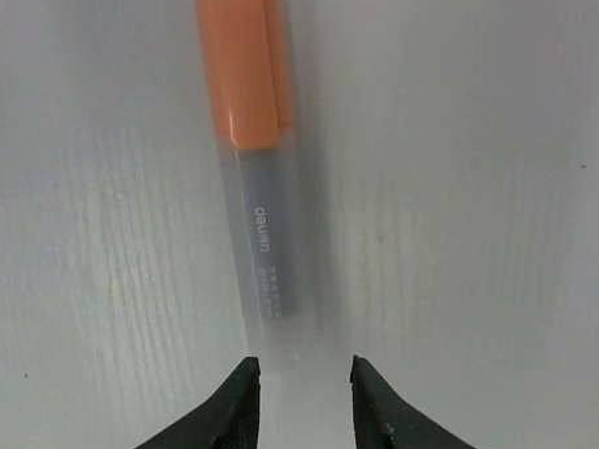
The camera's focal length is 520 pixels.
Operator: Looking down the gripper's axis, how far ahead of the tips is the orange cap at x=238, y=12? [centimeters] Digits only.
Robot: 7.0
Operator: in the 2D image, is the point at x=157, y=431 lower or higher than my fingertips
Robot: lower
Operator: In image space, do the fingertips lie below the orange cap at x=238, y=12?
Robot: yes
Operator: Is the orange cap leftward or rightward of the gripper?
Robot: left
